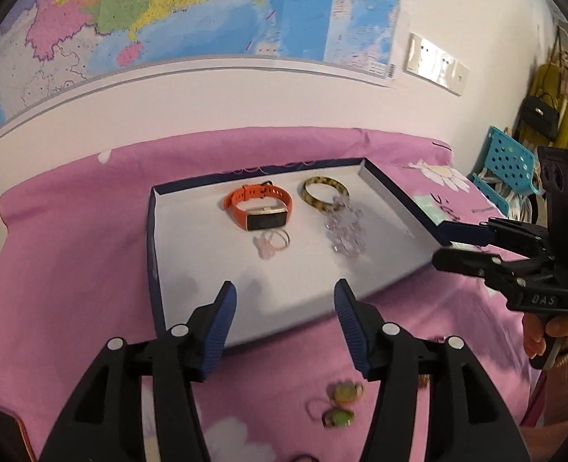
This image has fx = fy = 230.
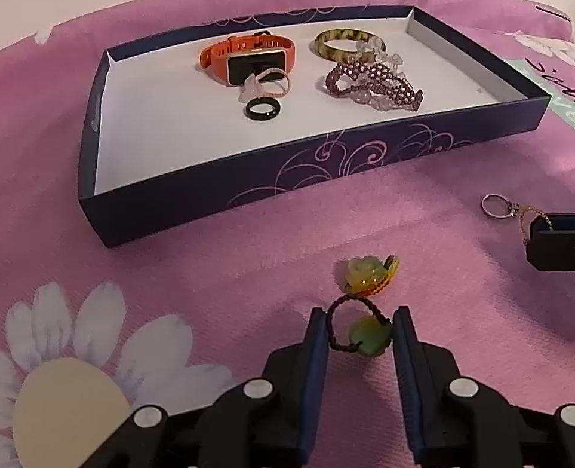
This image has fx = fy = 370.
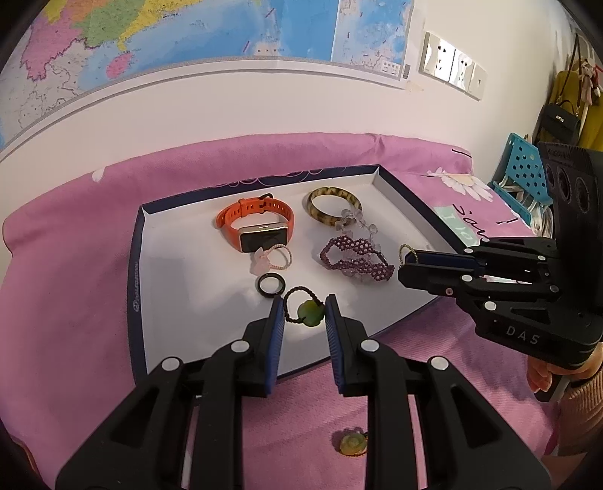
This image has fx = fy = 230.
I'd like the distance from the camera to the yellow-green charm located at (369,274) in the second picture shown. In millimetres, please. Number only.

142

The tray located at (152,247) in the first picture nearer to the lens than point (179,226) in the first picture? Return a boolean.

True

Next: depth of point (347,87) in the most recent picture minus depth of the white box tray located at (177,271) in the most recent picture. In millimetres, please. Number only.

109

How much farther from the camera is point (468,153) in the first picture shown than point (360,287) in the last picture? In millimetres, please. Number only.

408

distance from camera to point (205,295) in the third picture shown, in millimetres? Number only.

167

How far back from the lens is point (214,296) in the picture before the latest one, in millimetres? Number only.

147

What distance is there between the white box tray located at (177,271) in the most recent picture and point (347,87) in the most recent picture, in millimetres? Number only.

329

